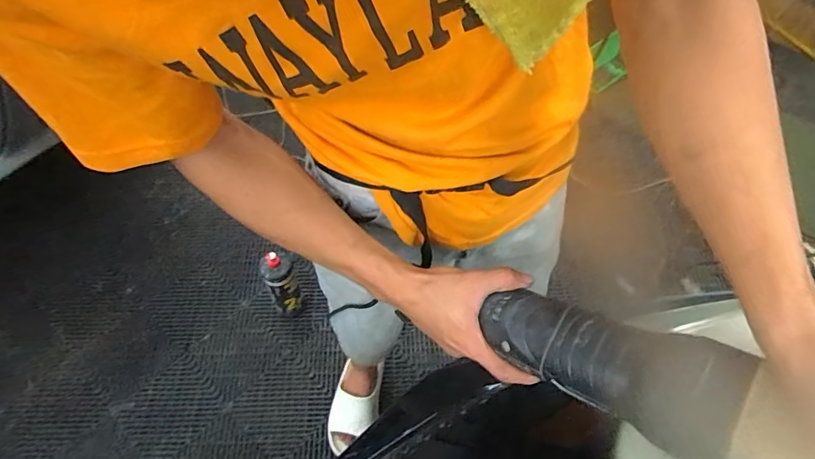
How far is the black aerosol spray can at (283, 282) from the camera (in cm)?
120.5
